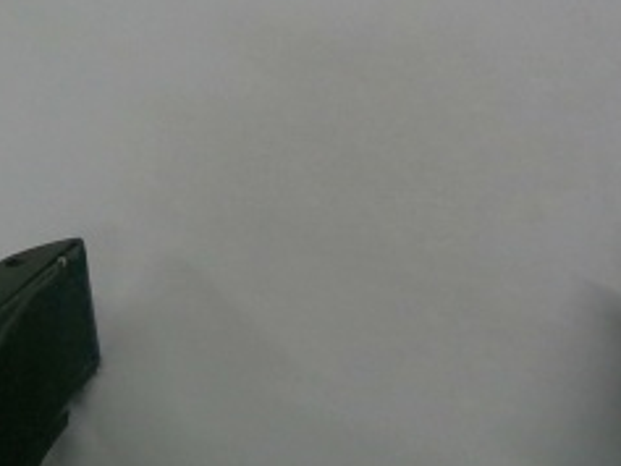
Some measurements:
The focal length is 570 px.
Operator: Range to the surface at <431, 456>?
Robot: It's 9.5 cm away.
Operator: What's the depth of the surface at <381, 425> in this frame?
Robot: Close to 9.8 cm.
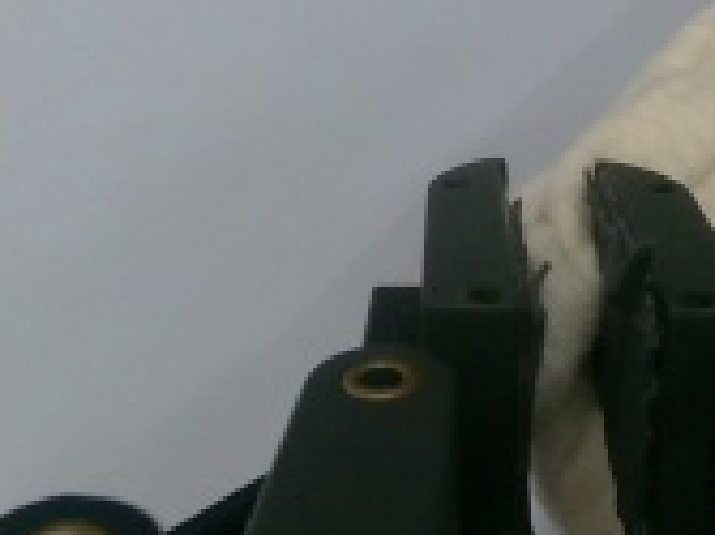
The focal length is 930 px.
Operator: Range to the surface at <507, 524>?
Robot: It's 8.4 cm away.
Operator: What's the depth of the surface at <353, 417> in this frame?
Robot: Close to 7.2 cm.
